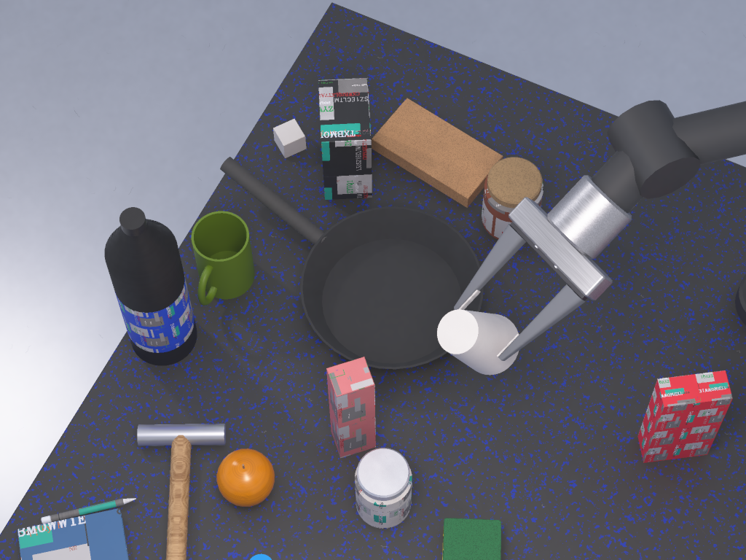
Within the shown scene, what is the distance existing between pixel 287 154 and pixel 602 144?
0.440 m

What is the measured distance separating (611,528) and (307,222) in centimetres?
56.5

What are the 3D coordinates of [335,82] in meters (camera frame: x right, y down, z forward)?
(-0.050, -0.261, 2.227)

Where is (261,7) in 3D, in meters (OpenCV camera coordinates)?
(-0.218, -0.533, 3.297)

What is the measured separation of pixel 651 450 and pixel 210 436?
554mm

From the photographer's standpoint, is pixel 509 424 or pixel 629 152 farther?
pixel 509 424

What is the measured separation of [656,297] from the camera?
7.355 feet

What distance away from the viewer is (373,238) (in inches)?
89.66

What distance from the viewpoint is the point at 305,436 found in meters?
2.153

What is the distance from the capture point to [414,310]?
2230mm

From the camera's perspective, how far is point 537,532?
2091 mm

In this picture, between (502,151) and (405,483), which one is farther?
(502,151)

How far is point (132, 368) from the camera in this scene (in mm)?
2199

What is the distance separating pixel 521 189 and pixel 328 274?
0.282m

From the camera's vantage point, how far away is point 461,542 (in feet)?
6.708

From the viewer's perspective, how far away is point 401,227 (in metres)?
2.271
